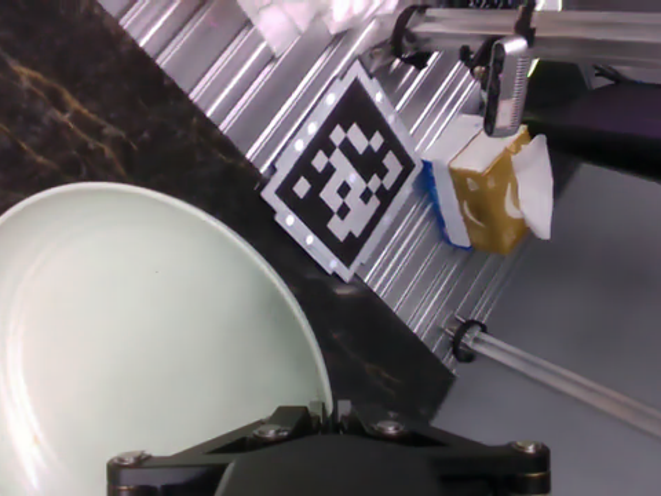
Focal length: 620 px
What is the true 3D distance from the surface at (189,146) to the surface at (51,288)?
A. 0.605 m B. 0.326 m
B. 0.326 m
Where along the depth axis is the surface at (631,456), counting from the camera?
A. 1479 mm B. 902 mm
B. 902 mm
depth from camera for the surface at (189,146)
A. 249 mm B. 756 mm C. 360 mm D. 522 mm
D. 522 mm
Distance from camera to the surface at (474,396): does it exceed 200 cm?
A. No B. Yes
A. No
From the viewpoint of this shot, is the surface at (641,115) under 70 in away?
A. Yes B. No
A. Yes
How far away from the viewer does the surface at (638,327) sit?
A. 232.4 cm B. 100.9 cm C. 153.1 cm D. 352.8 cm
B. 100.9 cm
